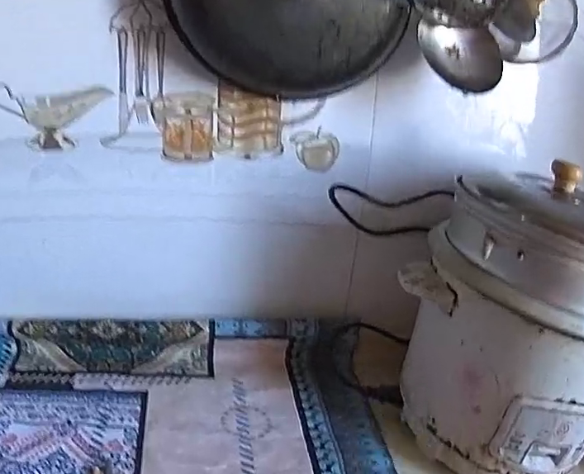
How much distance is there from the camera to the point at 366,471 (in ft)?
1.514

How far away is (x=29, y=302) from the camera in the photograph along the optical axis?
55.3 cm

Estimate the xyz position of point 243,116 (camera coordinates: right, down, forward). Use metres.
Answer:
(-0.046, -0.127, 0.529)

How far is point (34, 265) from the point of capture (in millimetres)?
539

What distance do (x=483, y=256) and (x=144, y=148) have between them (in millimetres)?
348

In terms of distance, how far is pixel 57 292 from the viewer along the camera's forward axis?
1.821ft

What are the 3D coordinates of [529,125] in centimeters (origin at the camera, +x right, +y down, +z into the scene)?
(30.3, -15.0, 58.7)

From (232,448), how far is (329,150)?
329mm

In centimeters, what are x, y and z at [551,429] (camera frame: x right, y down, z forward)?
(24.4, 15.2, 39.6)

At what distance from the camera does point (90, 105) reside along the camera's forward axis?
494 millimetres

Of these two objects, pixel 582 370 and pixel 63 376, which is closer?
pixel 582 370

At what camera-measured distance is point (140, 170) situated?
1.732ft

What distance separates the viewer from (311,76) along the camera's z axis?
0.478m

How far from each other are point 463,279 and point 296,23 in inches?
10.44

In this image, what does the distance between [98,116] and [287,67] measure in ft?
0.657

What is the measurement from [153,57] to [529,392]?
1.542 feet

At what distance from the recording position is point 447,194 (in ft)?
1.965

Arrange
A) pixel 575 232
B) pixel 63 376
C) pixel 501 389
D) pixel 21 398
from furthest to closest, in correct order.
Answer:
pixel 63 376 → pixel 21 398 → pixel 501 389 → pixel 575 232

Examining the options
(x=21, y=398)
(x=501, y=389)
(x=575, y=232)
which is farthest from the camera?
(x=21, y=398)

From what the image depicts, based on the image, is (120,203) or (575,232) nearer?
(575,232)

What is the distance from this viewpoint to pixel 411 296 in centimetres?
63.5

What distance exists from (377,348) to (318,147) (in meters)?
0.251

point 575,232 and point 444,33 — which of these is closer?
point 575,232
